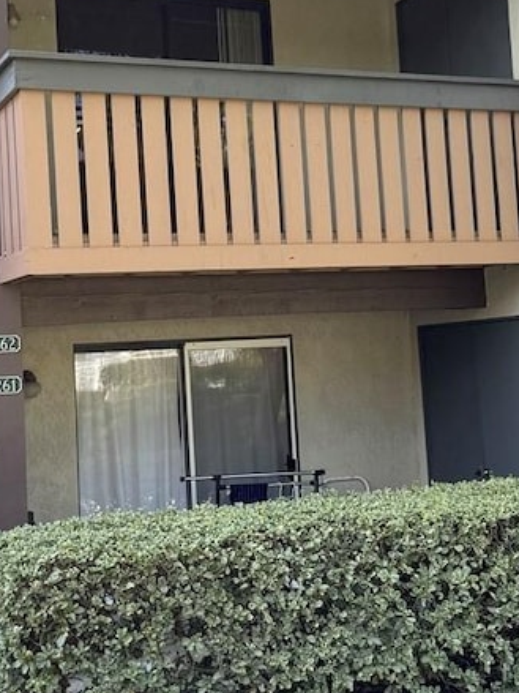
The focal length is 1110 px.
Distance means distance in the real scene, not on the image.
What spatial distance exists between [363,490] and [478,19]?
3.73m

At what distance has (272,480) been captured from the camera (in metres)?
8.61

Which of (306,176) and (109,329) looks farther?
(109,329)

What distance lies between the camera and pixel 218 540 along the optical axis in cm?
528

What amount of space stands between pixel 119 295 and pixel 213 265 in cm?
99

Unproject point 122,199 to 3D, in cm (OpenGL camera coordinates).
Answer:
(-79, 85, -637)

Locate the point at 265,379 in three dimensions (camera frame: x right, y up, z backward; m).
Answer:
(0.05, -0.25, -8.77)

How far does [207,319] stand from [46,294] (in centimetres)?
151

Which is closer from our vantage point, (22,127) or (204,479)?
(22,127)

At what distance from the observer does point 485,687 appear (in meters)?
5.83

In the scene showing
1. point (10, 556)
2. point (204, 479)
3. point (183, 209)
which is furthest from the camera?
point (204, 479)

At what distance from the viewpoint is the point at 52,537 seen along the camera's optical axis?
17.8ft

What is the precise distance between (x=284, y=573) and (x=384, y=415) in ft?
12.8

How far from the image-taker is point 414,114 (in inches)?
284

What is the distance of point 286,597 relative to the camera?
5319mm

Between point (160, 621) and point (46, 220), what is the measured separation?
7.54 feet

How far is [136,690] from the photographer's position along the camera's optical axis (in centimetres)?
505

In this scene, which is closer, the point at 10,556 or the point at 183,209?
the point at 10,556

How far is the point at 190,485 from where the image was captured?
837cm

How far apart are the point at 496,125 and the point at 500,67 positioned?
0.63m

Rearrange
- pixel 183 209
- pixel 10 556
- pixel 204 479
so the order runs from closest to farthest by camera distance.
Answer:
pixel 10 556 → pixel 183 209 → pixel 204 479

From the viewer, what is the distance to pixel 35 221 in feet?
20.0

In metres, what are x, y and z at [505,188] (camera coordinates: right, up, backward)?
(1.67, 1.07, -7.47)
